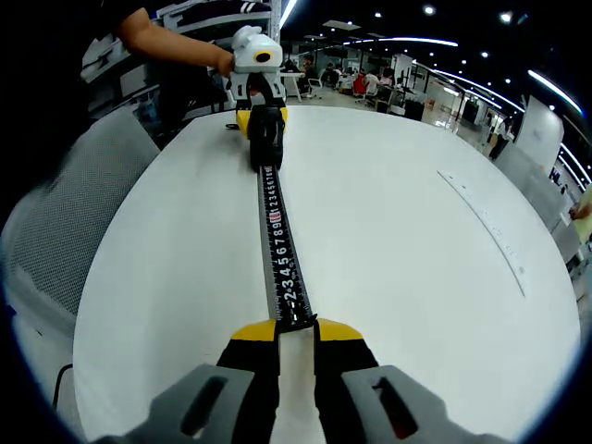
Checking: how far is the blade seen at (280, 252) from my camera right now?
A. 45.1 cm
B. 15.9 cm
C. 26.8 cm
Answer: B
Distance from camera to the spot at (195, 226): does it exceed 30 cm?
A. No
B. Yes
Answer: A
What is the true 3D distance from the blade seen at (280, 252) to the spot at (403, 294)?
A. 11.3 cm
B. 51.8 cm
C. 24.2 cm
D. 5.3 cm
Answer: A
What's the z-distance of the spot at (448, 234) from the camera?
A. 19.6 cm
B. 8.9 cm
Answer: A
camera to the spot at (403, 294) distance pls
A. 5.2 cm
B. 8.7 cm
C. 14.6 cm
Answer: C
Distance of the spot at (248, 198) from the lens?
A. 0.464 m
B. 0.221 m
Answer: B
